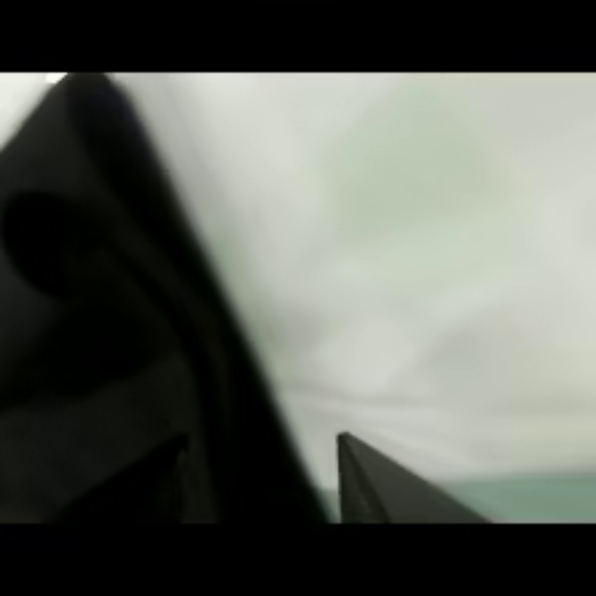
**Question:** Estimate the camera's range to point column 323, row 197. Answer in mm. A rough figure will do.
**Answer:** 163

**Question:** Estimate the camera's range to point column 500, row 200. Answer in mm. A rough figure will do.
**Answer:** 137

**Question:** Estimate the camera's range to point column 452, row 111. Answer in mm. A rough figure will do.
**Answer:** 137

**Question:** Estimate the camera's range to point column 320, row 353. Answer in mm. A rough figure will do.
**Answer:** 181

